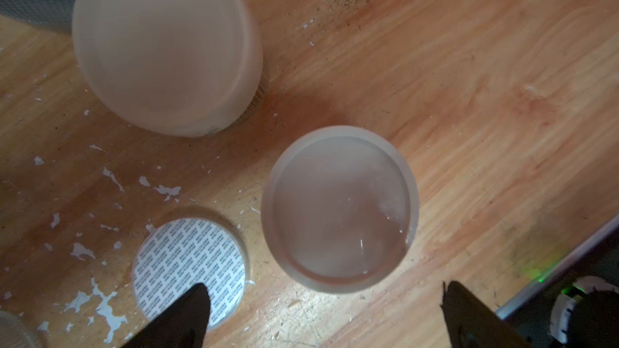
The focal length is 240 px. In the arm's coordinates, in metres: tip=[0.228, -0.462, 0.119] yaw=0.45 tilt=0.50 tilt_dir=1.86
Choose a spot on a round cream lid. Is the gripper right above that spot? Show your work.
Round cream lid: pixel (338, 208)
Spot straight below the gripper: (318, 261)
Offset right in the image ≈ 0.011 m
Offset up in the image ≈ 0.027 m
Image right, in the arm's axes = (cos(yaw), sin(yaw)) = (cos(0.45), sin(0.45)) = (0.900, 0.435)
Image up, in the arm's axes = (-sin(yaw), cos(yaw)) = (-0.435, 0.900)
Move = offset right · image right + offset up · image up = 0.011 · (0.900, 0.435) + 0.027 · (-0.435, 0.900) = (-0.002, 0.029) m
Goal = tip + move = (0.228, -0.462) + (-0.002, 0.029) = (0.226, -0.433) m
Distance to move = √((-0.002)² + 0.029²) = 0.029 m
Lined up (within 0.02 m)? 0.029 ≥ 0.02, so no
